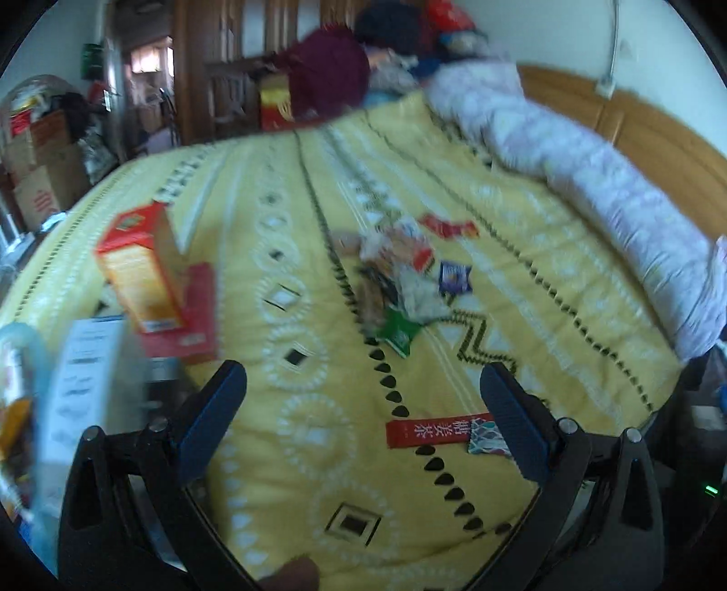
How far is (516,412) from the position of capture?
0.075m

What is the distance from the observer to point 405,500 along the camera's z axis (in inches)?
7.51

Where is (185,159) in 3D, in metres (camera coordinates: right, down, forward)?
(-0.636, -0.476, 0.797)

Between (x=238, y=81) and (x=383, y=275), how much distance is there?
1.814 metres

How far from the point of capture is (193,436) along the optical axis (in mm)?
62

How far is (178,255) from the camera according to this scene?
289 mm

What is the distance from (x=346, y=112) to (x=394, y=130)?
18.97 inches

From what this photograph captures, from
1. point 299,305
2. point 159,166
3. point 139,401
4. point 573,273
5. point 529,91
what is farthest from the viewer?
point 529,91

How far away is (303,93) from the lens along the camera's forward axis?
1.231 meters

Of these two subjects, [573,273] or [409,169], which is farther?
[409,169]

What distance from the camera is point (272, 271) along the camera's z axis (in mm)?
405

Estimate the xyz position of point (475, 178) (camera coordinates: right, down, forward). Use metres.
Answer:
(0.317, -0.303, 0.674)

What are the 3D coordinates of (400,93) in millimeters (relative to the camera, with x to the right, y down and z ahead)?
(224, -1074, 1253)

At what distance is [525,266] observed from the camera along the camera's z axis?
0.445 m

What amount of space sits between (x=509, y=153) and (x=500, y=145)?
1.77 inches

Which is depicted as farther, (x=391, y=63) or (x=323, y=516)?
(x=391, y=63)

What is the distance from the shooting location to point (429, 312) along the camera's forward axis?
13.69 inches

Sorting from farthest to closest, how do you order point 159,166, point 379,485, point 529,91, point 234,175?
point 529,91, point 159,166, point 234,175, point 379,485

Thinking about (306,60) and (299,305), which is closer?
(299,305)

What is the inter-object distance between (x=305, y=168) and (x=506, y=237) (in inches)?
21.20

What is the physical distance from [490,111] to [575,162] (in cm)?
35.0

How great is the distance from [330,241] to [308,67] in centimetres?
131.4

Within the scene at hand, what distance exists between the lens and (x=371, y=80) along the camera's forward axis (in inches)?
49.78
